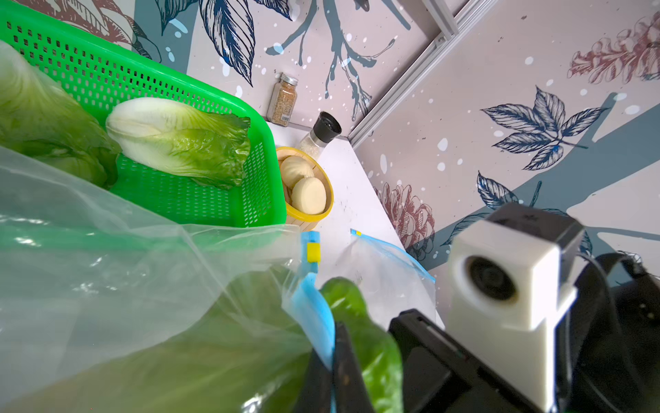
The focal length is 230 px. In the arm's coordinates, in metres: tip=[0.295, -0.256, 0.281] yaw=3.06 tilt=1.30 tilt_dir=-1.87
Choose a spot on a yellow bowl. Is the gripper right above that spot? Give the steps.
Yellow bowl: pixel (299, 218)
Where the gripper would land: (175, 396)
Gap right in the image ≈ 0.094 m
Gap up in the image ≈ 0.238 m
Image right, in the arm's axes = (cos(yaw), sin(yaw)) = (cos(3.06), sin(3.06)) = (-0.997, 0.082)
Image up, in the arm's axes = (-sin(yaw), cos(yaw)) = (-0.082, -0.997)
Move = gap right × image right + gap up × image up = 0.094 × (-0.997, 0.082) + 0.238 × (-0.082, -0.997) = (-0.113, -0.230) m
Target = tip + move = (0.295, -0.256) + (-0.113, -0.230) = (0.182, -0.486) m
Distance to move = √((-0.113)² + (-0.230)²) = 0.256 m
Lined up (within 0.02 m)? 0.256 ≥ 0.02, so no
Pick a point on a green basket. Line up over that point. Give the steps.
Green basket: pixel (104, 75)
Where the gripper would land: (175, 396)
Gap right in the image ≈ -0.231 m
Gap up in the image ≈ 0.303 m
Image right, in the arm's axes = (cos(yaw), sin(yaw)) = (cos(3.06), sin(3.06)) = (-0.997, 0.082)
Image up, in the arm's axes = (-sin(yaw), cos(yaw)) = (-0.082, -0.997)
Move = gap right × image right + gap up × image up = -0.231 × (-0.997, 0.082) + 0.303 × (-0.082, -0.997) = (0.205, -0.321) m
Target = tip + move = (0.295, -0.256) + (0.205, -0.321) = (0.500, -0.577) m
Distance to move = √(0.205² + (-0.321)²) = 0.381 m
Already lined up (within 0.02 m)? 0.381 ≥ 0.02, so no
